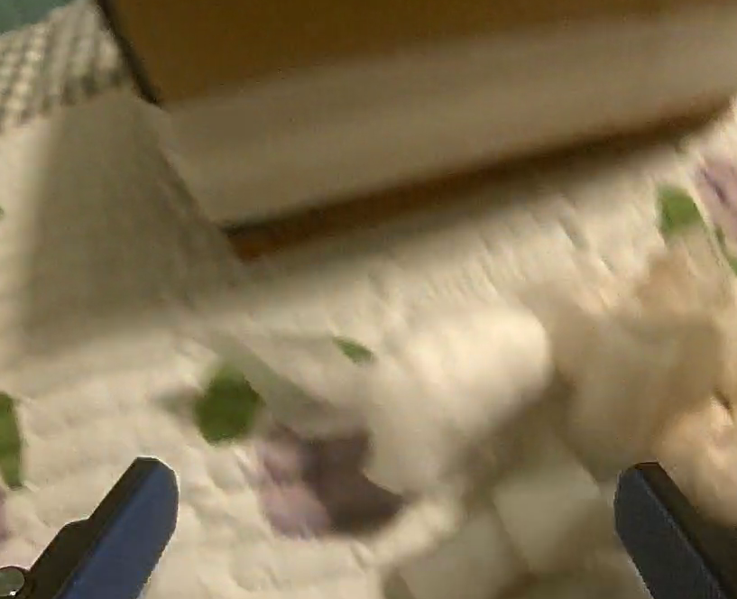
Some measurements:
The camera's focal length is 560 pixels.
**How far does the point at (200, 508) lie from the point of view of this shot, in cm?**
Somewhere near 13.9 cm.

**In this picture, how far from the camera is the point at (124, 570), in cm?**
8.8 cm or so.

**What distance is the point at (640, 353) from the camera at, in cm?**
About 11.3 cm.

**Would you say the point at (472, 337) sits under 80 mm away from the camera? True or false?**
false

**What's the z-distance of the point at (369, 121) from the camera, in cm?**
Roughly 14.3 cm from the viewpoint.

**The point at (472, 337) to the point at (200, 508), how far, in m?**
roughly 0.085 m

